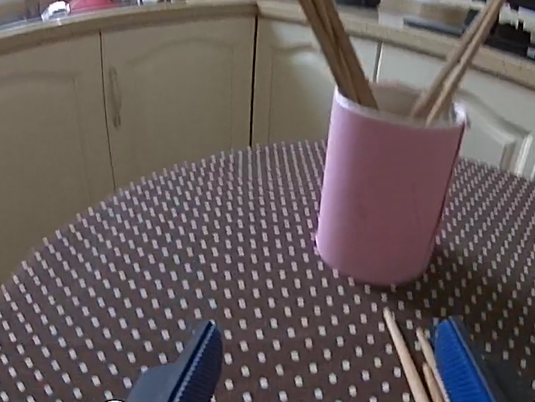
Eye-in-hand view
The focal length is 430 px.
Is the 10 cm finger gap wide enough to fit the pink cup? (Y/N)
Y
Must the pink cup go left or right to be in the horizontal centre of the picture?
left
